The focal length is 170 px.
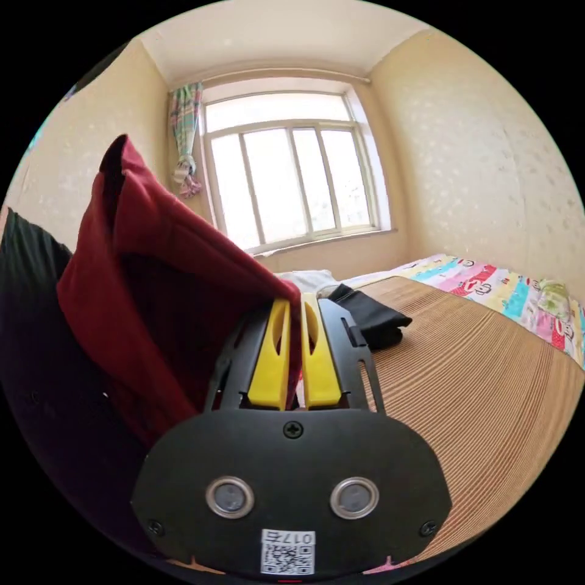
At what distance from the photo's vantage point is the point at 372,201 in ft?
6.645

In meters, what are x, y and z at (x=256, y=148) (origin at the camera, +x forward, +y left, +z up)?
(1.586, 0.437, 1.789)

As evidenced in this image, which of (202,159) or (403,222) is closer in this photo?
(202,159)

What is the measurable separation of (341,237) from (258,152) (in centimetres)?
147.7

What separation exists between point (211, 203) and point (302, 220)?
3.663 feet

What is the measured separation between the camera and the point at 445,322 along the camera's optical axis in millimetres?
657

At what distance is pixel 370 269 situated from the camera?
2.104 metres

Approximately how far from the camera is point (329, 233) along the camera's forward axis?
6.845 feet

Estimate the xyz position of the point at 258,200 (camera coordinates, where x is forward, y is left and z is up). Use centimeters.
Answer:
(184.6, 41.1, 114.9)

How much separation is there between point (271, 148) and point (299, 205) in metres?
0.822

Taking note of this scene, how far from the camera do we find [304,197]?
189.5 centimetres

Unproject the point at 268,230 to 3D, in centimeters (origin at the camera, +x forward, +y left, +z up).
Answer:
(200.5, 29.5, 81.4)

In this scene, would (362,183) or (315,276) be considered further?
(362,183)

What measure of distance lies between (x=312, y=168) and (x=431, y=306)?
2.014 meters

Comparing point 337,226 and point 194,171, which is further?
point 337,226

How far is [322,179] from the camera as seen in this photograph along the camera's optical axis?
6.128 feet

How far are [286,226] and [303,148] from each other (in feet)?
3.519

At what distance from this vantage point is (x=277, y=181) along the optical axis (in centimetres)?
180.1

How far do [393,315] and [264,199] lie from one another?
1890mm

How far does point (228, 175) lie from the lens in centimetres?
165.3

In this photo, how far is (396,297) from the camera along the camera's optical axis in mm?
1021
